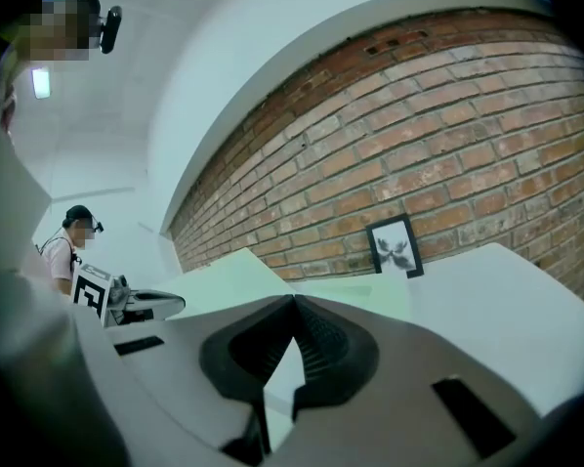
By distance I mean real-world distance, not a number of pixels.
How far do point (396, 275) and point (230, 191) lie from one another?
2.376ft

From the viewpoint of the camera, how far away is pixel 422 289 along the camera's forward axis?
23.3 cm

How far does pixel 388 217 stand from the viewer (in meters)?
0.344

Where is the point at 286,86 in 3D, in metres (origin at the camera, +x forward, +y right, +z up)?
(0.395, -0.024, 0.533)

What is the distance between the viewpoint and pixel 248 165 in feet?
1.901

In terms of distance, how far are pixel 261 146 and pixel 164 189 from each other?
3.399 feet

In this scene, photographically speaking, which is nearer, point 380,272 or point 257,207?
point 380,272

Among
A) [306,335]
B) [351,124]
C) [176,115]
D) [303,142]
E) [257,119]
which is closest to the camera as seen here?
[306,335]

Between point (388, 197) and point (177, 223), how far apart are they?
5.730 ft

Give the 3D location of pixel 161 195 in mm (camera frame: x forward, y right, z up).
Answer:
(1070, -1185, 322)

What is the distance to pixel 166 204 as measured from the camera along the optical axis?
0.994 m

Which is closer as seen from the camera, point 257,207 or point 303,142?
point 303,142

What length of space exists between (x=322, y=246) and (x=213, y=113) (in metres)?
0.651

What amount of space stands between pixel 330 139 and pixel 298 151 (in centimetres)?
11.4

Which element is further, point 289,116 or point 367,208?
point 289,116

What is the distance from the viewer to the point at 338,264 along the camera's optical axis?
0.453m

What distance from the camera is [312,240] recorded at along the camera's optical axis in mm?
488

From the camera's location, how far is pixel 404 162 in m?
0.288

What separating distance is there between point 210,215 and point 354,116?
0.883m

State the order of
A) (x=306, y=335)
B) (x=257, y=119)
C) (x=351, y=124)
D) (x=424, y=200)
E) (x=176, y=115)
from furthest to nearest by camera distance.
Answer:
(x=176, y=115)
(x=257, y=119)
(x=351, y=124)
(x=424, y=200)
(x=306, y=335)

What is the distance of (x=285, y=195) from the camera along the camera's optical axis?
1.665 feet

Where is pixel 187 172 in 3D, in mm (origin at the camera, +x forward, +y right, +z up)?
(689, -589, 332)

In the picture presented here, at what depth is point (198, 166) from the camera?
0.694m
